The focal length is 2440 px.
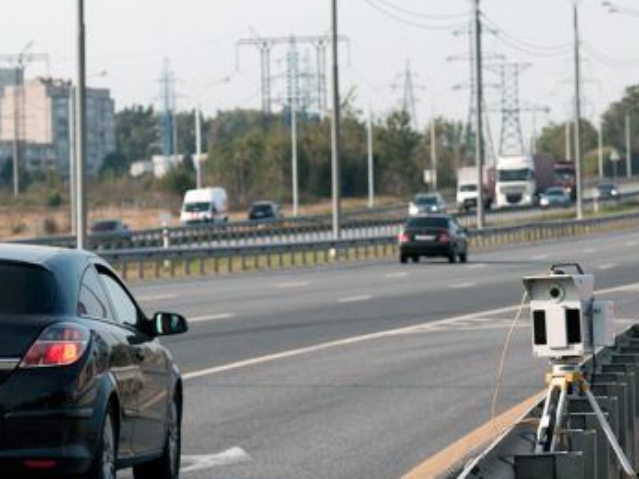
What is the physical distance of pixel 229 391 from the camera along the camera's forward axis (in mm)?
21981

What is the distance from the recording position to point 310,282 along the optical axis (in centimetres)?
5263

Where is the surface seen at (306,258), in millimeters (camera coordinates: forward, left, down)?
(72726, 385, 577)

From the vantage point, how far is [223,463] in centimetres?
1555

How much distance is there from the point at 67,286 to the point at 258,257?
57211 millimetres

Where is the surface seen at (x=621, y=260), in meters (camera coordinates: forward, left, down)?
(67.33, -8.26, 0.59)

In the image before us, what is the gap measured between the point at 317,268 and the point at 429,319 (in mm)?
29020

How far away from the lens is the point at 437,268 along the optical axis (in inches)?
2511

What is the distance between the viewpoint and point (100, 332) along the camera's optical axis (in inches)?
499

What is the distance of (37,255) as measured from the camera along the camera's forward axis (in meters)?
12.8

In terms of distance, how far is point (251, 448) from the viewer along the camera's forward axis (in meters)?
16.6

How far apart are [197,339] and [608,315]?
63.5 ft

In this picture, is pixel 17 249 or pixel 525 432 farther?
pixel 17 249

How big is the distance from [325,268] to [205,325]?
103 feet

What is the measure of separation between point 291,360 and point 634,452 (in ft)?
41.0

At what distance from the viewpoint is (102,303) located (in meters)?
13.3

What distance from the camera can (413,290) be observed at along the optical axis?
159ft

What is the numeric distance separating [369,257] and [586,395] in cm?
6742

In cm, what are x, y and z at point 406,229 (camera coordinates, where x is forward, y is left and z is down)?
(6802, -240, -28)
